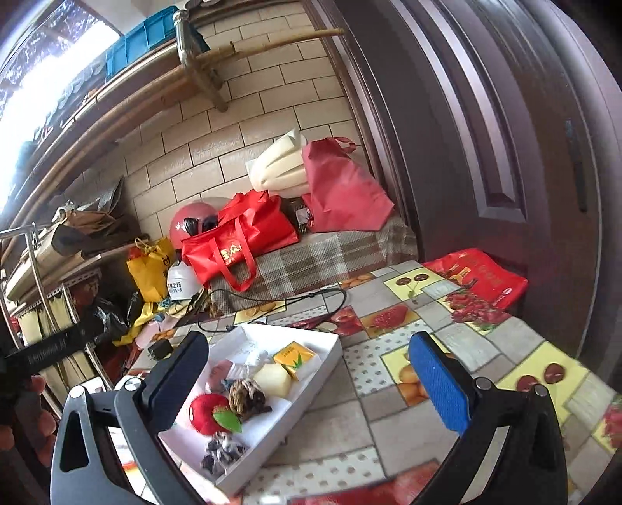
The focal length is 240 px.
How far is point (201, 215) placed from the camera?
85.9cm

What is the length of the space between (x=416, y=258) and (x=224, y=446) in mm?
757

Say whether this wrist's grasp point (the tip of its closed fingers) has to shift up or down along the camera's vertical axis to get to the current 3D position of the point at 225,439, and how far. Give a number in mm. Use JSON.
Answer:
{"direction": "down", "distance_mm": 169}

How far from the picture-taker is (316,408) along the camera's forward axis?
28.2 centimetres

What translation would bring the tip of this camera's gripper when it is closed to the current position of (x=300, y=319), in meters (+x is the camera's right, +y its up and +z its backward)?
(-0.020, -0.096, -0.428)

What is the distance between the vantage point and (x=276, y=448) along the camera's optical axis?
228 mm

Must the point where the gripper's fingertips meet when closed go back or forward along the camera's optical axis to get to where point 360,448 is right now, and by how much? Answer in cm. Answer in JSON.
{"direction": "forward", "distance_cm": 7.3}

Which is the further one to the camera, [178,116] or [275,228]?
[178,116]

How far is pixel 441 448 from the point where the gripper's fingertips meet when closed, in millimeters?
209

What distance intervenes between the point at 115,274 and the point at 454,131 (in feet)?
5.24

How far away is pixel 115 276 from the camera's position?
3.114 ft

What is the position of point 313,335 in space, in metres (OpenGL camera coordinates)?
(0.008, -0.123, -0.396)

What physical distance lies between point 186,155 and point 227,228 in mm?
563

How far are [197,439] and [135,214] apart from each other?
118.8cm

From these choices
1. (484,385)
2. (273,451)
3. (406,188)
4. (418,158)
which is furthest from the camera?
(406,188)

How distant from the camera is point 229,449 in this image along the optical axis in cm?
19.8

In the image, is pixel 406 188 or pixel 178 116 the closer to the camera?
pixel 406 188

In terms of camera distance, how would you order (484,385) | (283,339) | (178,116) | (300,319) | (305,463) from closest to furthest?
(484,385) → (305,463) → (283,339) → (300,319) → (178,116)

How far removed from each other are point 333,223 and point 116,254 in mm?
878

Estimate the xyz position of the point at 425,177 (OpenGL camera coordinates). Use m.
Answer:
(0.389, 0.283, -0.690)

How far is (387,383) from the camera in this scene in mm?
289

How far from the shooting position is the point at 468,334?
0.990ft

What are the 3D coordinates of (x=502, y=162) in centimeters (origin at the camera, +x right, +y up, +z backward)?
(50.9, 26.5, -43.0)

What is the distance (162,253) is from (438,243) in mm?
1106

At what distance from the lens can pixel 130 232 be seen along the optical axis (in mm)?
925

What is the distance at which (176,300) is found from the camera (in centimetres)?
87.3
